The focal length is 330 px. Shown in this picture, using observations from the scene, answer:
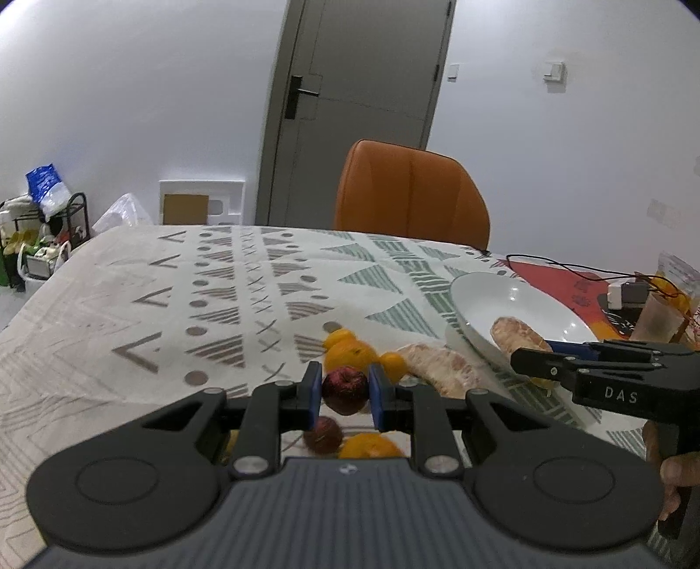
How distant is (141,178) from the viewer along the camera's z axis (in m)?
1.374

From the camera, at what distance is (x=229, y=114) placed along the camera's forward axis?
4.464ft

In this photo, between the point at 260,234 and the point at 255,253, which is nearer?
the point at 255,253

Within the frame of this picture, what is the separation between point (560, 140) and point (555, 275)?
23.72 inches

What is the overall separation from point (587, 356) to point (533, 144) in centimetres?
112.0

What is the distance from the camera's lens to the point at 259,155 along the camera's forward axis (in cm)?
151.1

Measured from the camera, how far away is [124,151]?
1271mm

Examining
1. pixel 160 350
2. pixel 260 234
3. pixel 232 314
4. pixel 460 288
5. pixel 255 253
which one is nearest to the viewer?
pixel 160 350

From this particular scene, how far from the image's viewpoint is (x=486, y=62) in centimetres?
113.7

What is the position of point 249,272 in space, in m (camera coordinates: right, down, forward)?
(-0.116, -0.023, 0.374)

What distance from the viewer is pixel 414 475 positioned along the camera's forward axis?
56 mm

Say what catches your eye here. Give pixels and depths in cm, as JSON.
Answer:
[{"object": "small dark red apple", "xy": [345, 390], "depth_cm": 12.5}, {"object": "segment", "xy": [512, 335], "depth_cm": 22.1}, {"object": "orange chair", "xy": [411, 193], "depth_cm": 84.6}]

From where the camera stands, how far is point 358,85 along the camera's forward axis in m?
1.441

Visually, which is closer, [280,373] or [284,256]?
[280,373]

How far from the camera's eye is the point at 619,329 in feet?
1.503

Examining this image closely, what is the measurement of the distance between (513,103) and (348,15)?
0.948 metres

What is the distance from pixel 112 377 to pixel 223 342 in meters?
0.101

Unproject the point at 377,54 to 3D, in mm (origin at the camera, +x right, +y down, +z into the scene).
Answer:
(159, -1244, 1366)
